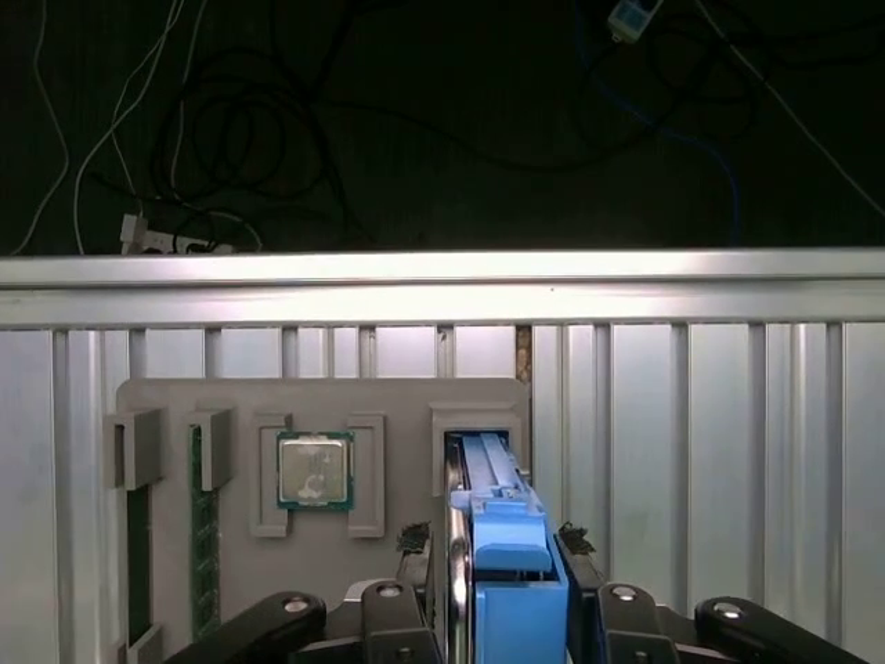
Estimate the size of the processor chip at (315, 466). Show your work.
Actual span ≈ 3.6 cm
Endpoints: (315, 433), (315, 508)
Span in the image = 508 − 433 = 75 px
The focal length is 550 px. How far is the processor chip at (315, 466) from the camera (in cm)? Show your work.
Distance = focal length × actual span / span in the image = 550 × 3.6 / 75 = 26.4 cm
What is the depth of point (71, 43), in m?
1.107
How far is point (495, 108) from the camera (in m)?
1.086
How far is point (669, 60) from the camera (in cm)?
108.3
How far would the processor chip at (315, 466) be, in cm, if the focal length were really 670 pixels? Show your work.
Distance = focal length × actual span / span in the image = 670 × 3.6 / 75 = 32.2 cm
